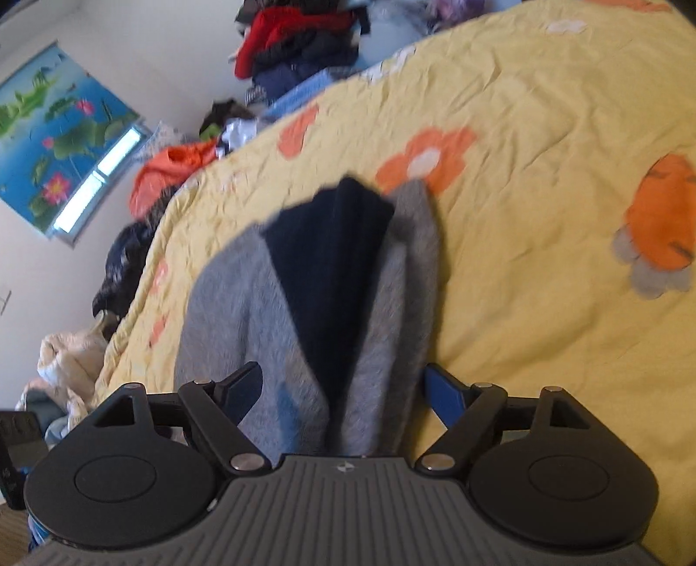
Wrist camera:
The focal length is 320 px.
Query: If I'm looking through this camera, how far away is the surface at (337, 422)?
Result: 0.139 m.
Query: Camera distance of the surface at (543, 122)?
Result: 0.180 m.
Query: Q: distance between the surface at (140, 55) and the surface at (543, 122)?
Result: 3.276 m.
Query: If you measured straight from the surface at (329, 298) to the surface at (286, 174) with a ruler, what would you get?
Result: 0.325 m.
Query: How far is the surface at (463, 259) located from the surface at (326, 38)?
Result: 1.588 m.
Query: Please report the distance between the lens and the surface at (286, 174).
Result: 0.427 m.
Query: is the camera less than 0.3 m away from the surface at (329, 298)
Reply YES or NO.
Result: YES.
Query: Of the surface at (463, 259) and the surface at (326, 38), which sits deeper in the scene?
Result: The surface at (326, 38).
